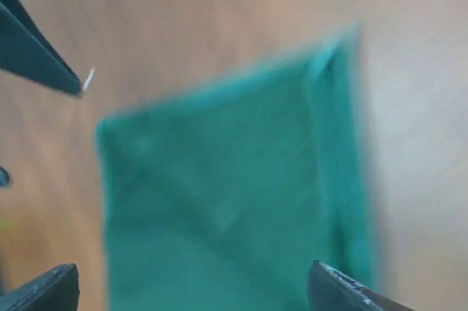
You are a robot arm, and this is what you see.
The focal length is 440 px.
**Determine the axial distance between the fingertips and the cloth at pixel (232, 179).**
16.7 cm

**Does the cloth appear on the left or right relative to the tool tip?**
right

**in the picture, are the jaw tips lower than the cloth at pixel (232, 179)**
yes

